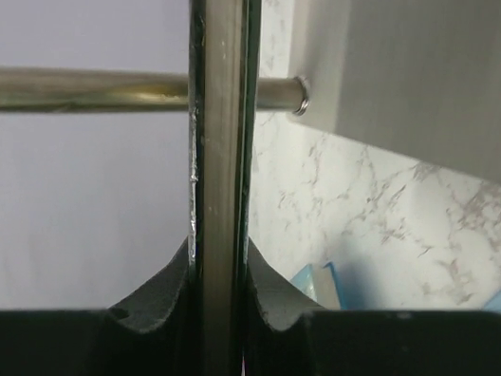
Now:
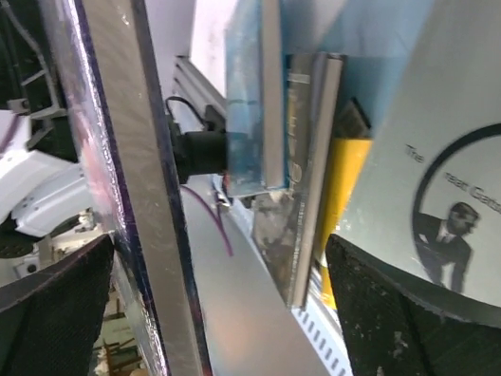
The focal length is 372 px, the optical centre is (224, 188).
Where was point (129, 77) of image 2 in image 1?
moved
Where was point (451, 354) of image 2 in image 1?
on the gripper
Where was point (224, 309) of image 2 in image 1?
out of view
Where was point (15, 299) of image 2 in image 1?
on the gripper
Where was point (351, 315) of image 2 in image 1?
on the gripper
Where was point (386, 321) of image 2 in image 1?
on the gripper
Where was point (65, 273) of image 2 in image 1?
on the gripper
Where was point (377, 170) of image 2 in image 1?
out of view
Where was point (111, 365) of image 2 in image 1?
out of view
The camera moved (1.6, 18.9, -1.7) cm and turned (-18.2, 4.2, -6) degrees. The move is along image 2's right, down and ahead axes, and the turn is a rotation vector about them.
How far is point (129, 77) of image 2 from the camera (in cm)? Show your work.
In image 1: it moved, so can't triangulate
Estimated depth ≈ 8.7 cm
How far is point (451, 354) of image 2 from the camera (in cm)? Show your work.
In image 1: it moves with the camera, so can't triangulate
Estimated depth ≈ 6.5 cm
